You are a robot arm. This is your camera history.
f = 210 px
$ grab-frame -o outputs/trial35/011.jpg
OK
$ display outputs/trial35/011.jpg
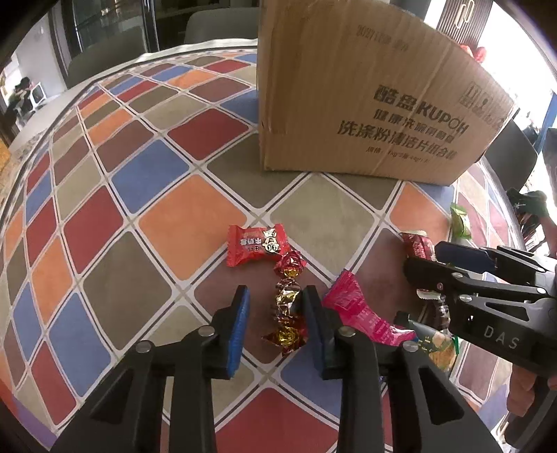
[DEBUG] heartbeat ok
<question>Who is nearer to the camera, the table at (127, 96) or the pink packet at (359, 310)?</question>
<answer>The pink packet sits closer.</answer>
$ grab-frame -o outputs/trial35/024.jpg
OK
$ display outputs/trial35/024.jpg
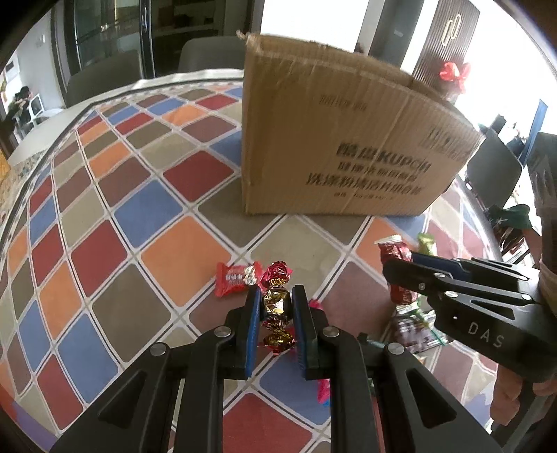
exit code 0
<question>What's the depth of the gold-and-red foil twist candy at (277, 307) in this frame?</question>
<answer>About 105 mm.</answer>
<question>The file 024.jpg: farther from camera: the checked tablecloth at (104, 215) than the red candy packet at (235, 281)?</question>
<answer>yep</answer>
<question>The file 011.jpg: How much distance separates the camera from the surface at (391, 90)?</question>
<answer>Roughly 96 mm from the viewpoint.</answer>
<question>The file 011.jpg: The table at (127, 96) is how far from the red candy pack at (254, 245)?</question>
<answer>They're about 363 mm apart.</answer>
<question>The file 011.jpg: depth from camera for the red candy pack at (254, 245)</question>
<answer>The camera is 133 mm from the red candy pack at (254, 245).</answer>
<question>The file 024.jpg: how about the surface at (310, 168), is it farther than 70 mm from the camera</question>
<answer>yep</answer>
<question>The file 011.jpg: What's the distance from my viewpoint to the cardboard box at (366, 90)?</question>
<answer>I'd say 99 mm.</answer>
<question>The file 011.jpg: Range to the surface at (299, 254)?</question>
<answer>139 mm.</answer>
